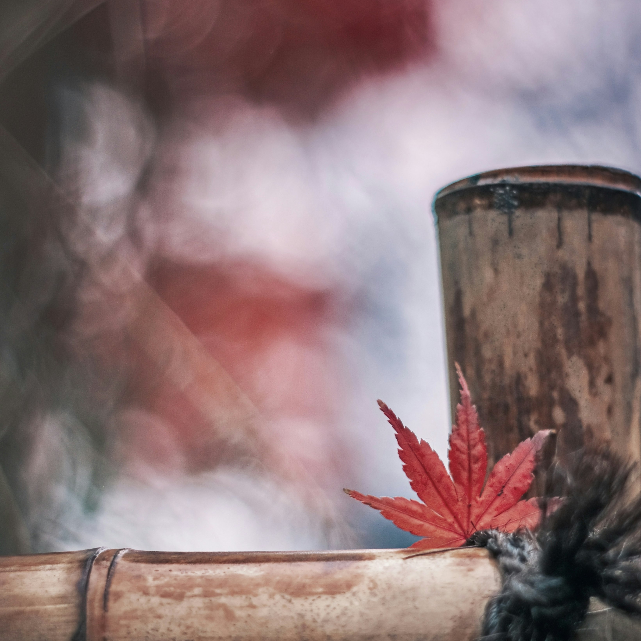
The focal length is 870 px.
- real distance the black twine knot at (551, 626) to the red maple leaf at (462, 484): 5.7 centimetres
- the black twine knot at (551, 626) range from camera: 21.3 centimetres
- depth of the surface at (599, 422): 28.5 centimetres
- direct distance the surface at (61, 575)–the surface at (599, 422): 17.0 centimetres
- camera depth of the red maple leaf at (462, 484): 25.8 centimetres
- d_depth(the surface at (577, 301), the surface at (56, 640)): 6.3 centimetres
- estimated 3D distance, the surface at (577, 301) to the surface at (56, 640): 18.6 centimetres
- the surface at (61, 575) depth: 23.0 centimetres
